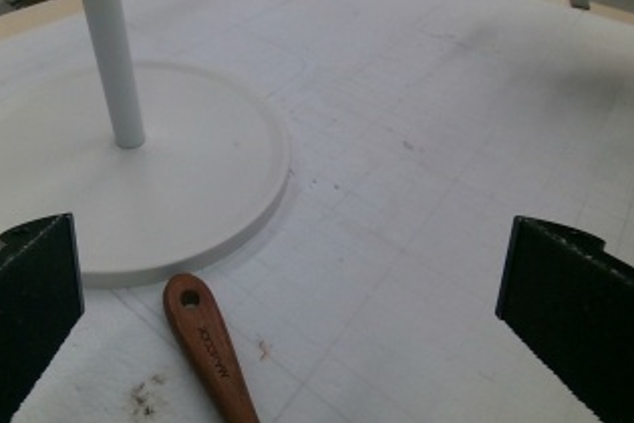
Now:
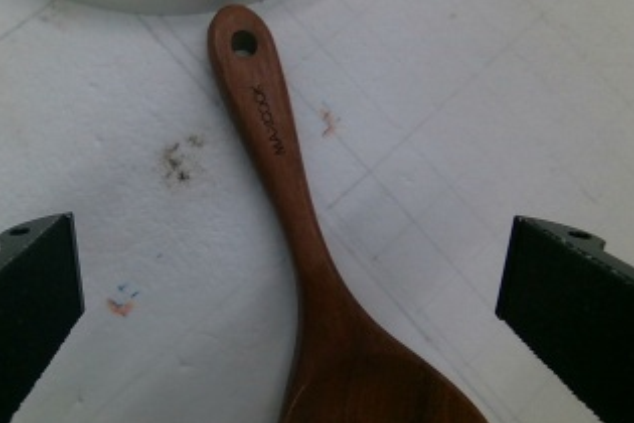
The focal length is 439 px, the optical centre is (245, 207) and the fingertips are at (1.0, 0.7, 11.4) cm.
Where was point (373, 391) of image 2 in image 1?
out of view
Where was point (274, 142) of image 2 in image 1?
[219, 367]
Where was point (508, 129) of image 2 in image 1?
[404, 333]
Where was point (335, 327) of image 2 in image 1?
out of view
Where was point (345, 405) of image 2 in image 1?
out of view
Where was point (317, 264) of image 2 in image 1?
out of view
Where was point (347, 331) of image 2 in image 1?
out of view
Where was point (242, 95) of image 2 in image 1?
[191, 336]
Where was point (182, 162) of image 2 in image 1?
[147, 398]
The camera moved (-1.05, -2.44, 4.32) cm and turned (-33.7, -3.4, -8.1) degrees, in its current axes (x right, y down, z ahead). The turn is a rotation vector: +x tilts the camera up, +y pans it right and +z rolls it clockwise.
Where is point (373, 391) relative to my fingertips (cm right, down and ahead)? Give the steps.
In image 1: out of view, so can't triangulate
Depth ~ 13.1 cm
Right of the camera = (x - centre x) * depth / focal length = (373 - 245) * 13.1 / 439 = 3.8 cm
Down from the camera = (y - centre y) * depth / focal length = (391 - 207) * 13.1 / 439 = 5.5 cm
Offset = (right, down, depth) - fingertips = (3.8, 5.5, 13.1) - (1.0, 0.7, 11.4) = (2.8, 4.8, 1.7) cm
If I closed now, would that point be between the fingertips? no
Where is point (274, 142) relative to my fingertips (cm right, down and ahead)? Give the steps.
In image 1: (219, 367)
Lens distortion: small
With the camera's turn undone = (219, 367) rotated by (33.7, 3.4, 8.1) degrees = (243, 98)
Shift in y = 98 - 142 = -44 px
Pixels from centre = 98 - 207 = -109 px
Depth = (focal length * move down - pixels from centre * move ahead) / shift = (439 * (-2.44) - (-109) * 4.32) / (-44) = (-1071.16 - (-470.88)) / (-44) = -600.28 / (-44) = 13.6 cm
Right of the camera = (x - centre x) * depth / focal length = (274 - 245) * 13.6 / 439 = 0.9 cm
Down from the camera = (y - centre y) * depth / focal length = (142 - 207) * 13.6 / 439 = -2.0 cm
Offset = (right, down, depth) - fingertips = (0.9, -2.0, 13.6) - (1.0, 0.7, 11.4) = (-0.1, -2.7, 2.2) cm
If I closed now, would that point be between the fingertips? no
